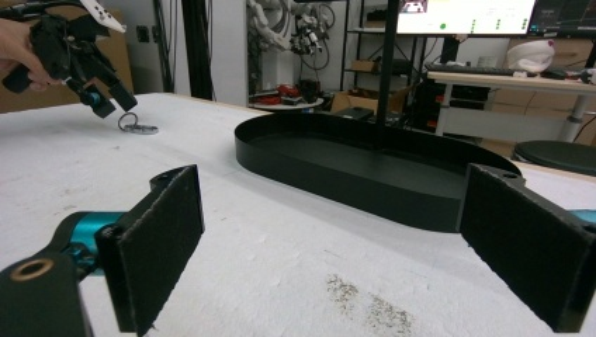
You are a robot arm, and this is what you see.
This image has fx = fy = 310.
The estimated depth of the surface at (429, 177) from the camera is 316 mm.
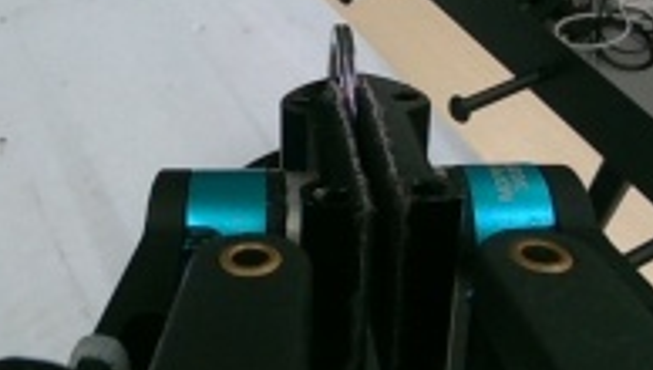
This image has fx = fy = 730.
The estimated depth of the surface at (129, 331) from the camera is 75 mm.
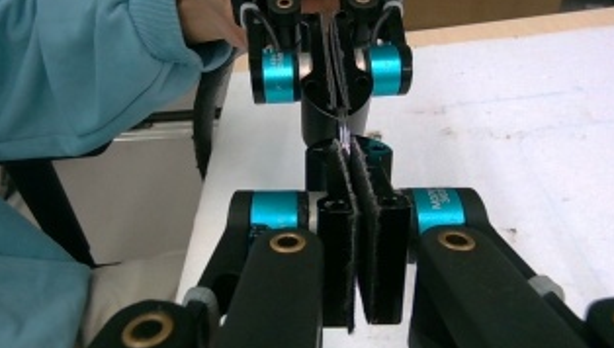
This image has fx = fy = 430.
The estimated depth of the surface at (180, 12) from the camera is 273 mm.
